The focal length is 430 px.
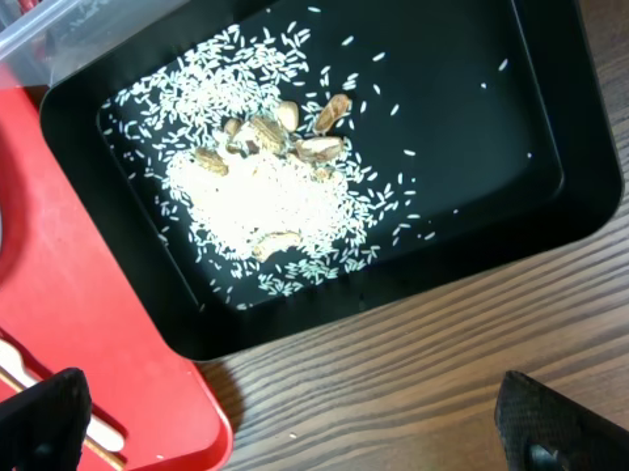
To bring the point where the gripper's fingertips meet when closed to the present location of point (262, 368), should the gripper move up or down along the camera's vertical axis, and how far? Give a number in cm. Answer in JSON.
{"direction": "down", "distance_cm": 6.6}

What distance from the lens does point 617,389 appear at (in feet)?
0.960

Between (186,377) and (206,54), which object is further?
(186,377)

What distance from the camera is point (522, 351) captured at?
11.46 inches

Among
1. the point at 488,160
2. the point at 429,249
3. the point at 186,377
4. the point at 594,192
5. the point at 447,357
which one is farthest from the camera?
the point at 186,377

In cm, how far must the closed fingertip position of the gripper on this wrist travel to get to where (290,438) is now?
27.6

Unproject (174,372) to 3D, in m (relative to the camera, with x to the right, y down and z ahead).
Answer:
(-0.109, 0.107, 0.326)

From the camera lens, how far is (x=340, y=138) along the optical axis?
25.1 cm

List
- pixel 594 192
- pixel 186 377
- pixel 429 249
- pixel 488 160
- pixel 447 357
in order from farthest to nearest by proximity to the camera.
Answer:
pixel 186 377 > pixel 447 357 > pixel 429 249 > pixel 488 160 > pixel 594 192

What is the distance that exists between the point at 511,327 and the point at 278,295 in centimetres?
15.6

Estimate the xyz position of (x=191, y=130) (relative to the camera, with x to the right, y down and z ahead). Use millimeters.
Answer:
(-77, -66, 261)

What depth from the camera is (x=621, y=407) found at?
0.974 feet

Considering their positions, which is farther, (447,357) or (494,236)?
(447,357)

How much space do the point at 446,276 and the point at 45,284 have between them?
0.289 meters

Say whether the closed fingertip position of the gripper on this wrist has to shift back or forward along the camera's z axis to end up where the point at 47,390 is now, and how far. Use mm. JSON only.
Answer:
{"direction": "back", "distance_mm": 18}

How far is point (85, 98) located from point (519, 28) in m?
0.247

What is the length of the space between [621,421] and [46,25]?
0.401 metres

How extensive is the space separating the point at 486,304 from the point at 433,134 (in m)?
0.118

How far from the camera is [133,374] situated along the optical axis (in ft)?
1.087

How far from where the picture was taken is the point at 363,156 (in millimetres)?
255

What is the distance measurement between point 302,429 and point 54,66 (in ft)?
0.977

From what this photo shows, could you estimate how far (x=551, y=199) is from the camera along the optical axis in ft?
0.827

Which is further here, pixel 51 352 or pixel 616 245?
pixel 51 352

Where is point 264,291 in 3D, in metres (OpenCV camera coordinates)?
(-0.035, 0.039, 0.294)

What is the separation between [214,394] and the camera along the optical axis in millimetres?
314

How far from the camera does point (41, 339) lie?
33.0 cm

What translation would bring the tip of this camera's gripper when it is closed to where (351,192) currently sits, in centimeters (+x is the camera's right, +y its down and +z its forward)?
(2.8, -6.1, 16.8)
